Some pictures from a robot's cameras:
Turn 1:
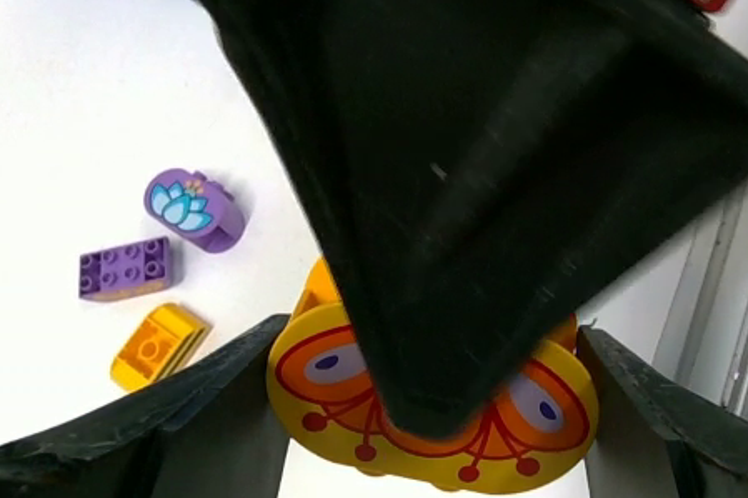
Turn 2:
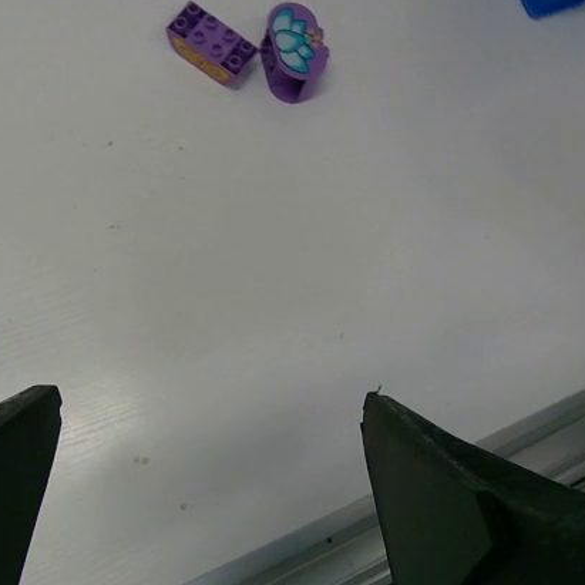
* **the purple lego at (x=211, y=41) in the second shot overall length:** 64 mm
